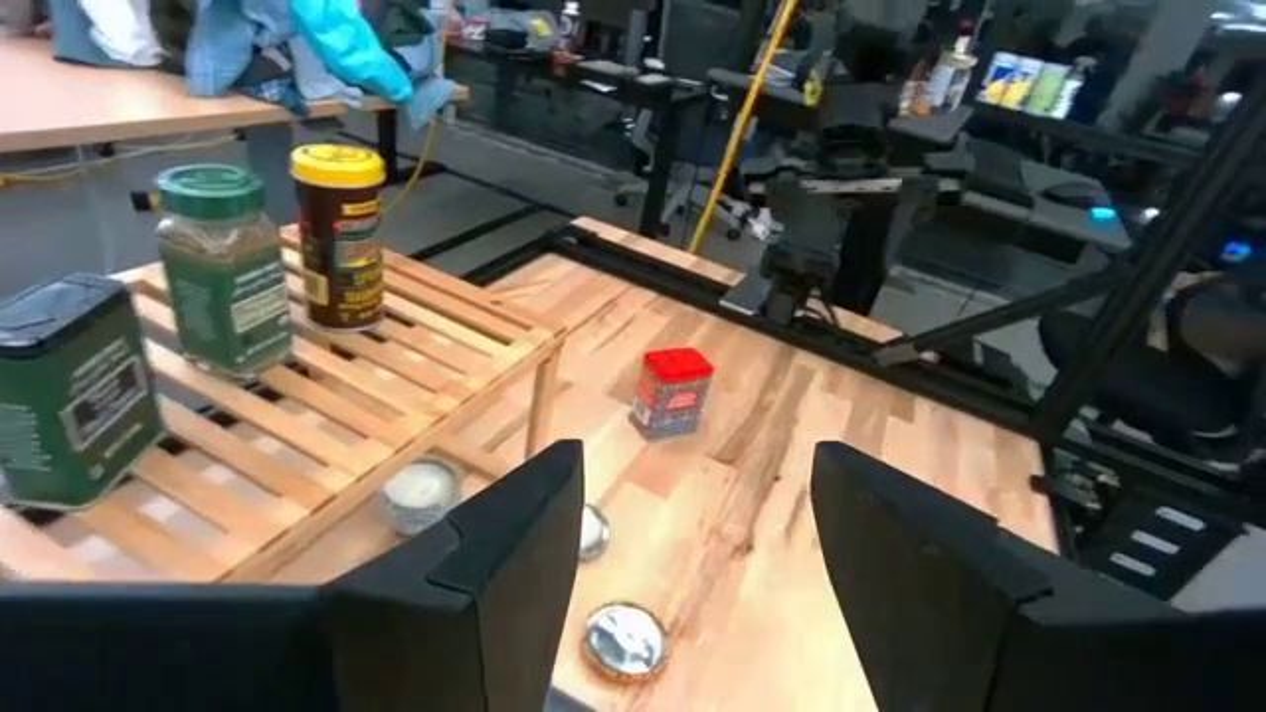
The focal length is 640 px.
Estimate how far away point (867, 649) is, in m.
0.08
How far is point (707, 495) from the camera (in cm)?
59.7
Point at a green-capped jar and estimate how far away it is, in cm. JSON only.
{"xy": [218, 234], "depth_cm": 31.5}
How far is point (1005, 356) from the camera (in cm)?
89.2
